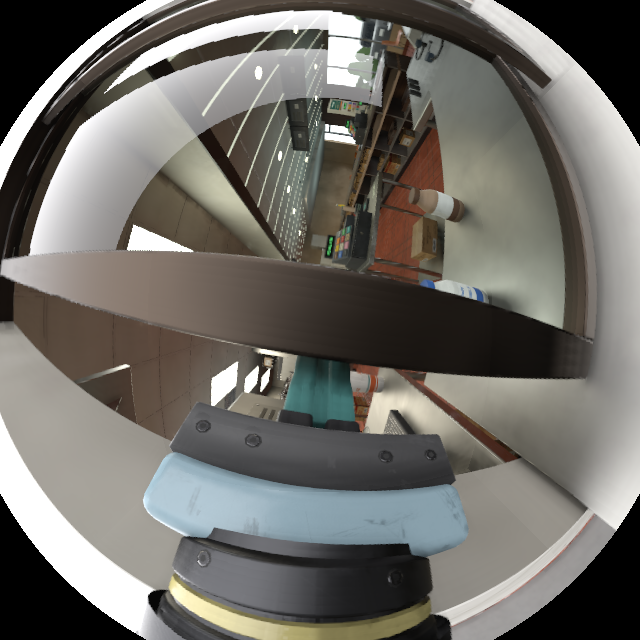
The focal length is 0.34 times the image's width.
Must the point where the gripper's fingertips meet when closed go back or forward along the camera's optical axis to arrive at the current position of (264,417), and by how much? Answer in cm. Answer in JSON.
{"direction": "forward", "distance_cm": 31.6}

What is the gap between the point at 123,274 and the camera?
0.253 ft

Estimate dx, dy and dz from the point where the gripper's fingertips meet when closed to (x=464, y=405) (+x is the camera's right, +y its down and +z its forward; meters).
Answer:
(0.231, 0.135, 0.116)

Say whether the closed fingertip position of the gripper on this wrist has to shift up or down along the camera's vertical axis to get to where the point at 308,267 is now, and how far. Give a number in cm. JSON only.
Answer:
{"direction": "up", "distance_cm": 2.3}

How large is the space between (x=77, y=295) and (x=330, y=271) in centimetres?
15.9

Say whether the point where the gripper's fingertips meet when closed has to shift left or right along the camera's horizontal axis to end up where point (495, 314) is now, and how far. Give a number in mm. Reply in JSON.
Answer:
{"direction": "right", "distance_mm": 78}

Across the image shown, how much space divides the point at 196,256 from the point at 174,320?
0.028 metres

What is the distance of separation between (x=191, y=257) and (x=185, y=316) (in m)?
0.024

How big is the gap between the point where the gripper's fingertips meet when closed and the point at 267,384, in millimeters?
8770

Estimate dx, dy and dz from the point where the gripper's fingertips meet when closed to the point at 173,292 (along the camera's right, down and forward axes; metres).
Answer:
(-0.066, -0.016, -0.090)

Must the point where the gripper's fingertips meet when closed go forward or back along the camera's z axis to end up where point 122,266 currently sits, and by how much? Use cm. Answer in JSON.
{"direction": "back", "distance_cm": 9.1}

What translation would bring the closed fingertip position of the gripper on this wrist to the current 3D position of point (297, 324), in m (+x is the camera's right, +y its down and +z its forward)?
(-0.012, -0.003, -0.089)

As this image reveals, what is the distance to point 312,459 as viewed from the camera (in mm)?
49

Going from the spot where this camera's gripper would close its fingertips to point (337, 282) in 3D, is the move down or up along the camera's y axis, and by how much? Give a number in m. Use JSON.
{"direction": "up", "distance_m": 0.018}

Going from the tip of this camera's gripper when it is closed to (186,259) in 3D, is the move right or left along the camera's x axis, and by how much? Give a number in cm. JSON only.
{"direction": "left", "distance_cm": 5.9}

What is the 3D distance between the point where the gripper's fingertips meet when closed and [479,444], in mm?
355

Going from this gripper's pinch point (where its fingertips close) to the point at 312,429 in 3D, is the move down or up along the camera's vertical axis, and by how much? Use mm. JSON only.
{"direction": "down", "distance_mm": 27}

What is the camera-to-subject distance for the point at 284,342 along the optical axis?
0.079 metres

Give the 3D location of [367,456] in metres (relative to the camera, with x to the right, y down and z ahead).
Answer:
(0.013, 0.038, 0.051)

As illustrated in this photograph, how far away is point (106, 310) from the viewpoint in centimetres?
7.9
